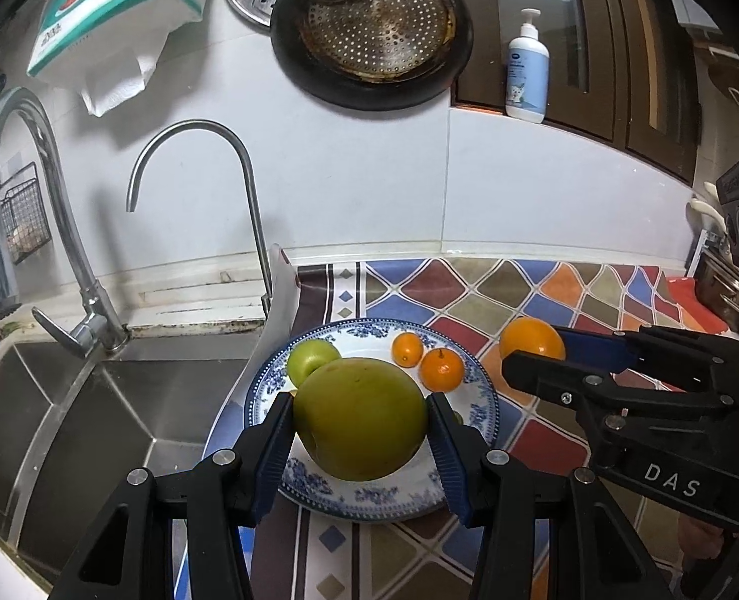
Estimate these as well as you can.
Question: Work out how far the spot at column 353, row 60 is from the camera's viewpoint. I need it in millimeters.
Answer: 251 mm

Question: Find the distance between the spot at column 256, row 551 and the camera. I need it in millimeters.
Answer: 150 mm

Question: How far away does the spot at column 260, row 166 sit from the point where this was shot in millimeters?
Answer: 342 mm

Question: Estimate, in the real 3D scene, the distance from the spot at column 433, row 494 to the spot at column 353, row 60. I need it in millimeters.
Answer: 395 mm

